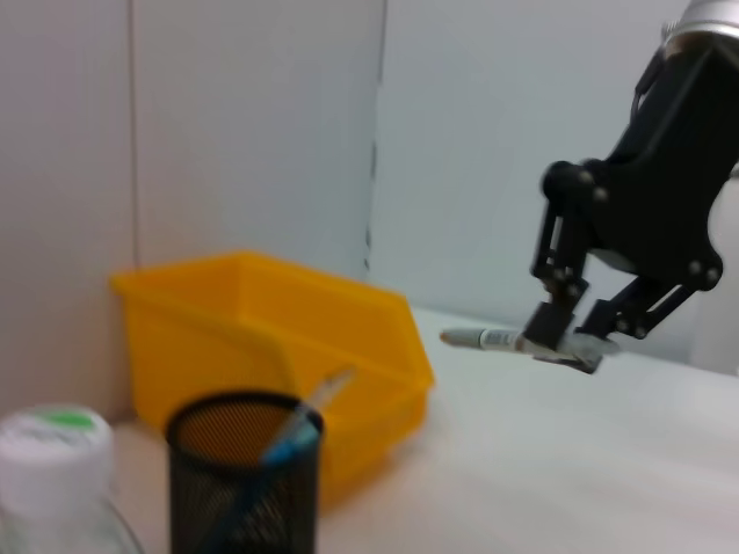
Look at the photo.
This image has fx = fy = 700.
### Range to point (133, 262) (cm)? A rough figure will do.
56 centimetres

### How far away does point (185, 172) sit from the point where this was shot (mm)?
597 millimetres

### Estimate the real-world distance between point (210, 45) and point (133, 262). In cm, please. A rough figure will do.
19 centimetres

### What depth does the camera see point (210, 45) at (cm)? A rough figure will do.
59 centimetres

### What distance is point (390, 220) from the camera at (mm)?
915 millimetres

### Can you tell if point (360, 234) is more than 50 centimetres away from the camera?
yep

